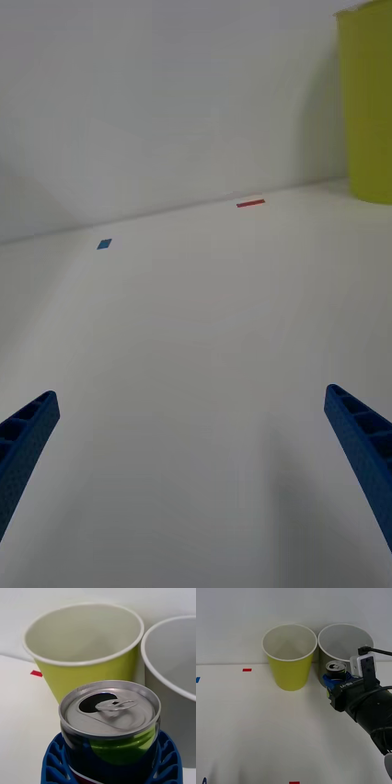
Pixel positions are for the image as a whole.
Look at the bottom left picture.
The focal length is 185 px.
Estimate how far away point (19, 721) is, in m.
0.448
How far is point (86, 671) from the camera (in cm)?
25.6
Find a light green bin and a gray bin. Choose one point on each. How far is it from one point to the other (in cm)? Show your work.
Light green bin: at (84, 646), depth ≈ 44.2 cm
Gray bin: at (190, 674), depth ≈ 39.2 cm
Offset in the image plane ≈ 24.2 cm
Depth offset = 44.2 - 39.2 = 5.0 cm
Distance = √(offset in the image plane² + depth offset²) = √(24.2² + 5.0²) = 24.7 cm
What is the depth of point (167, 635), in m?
0.330
